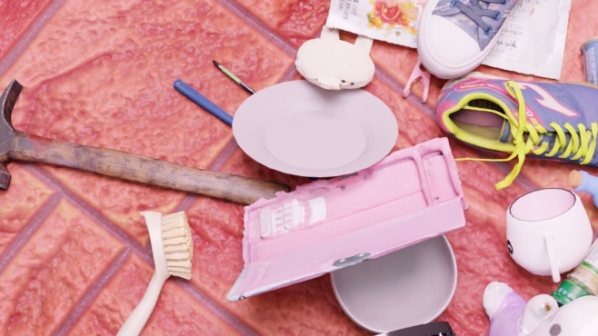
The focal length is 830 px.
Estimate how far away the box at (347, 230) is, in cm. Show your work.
Opposite edges: (229, 292), (466, 208)
Actual size ≈ 24.7 cm
Size in the image = √((466 - 229)² + (292 - 208)²) = 251 px
Distance = focal length × actual size / size in the image = 830 × 24.7 / 251 = 81.7 cm
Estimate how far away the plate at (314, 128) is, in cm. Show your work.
Opposite edges: (232, 116), (395, 143)
Actual size ≈ 17.5 cm
Size in the image = √((395 - 232)² + (143 - 116)²) = 165 px
Distance = focal length × actual size / size in the image = 830 × 17.5 / 165 = 88.0 cm
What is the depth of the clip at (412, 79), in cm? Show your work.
Opposite edges: (417, 57), (408, 95)
Actual size ≈ 4.3 cm
Size in the image = √((417 - 408)² + (95 - 57)²) = 39 px
Distance = focal length × actual size / size in the image = 830 × 4.3 / 39 = 91.5 cm
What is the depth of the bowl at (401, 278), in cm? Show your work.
Opposite edges: (337, 302), (456, 263)
Actual size ≈ 13.4 cm
Size in the image = √((456 - 337)² + (302 - 263)²) = 125 px
Distance = focal length × actual size / size in the image = 830 × 13.4 / 125 = 89.0 cm
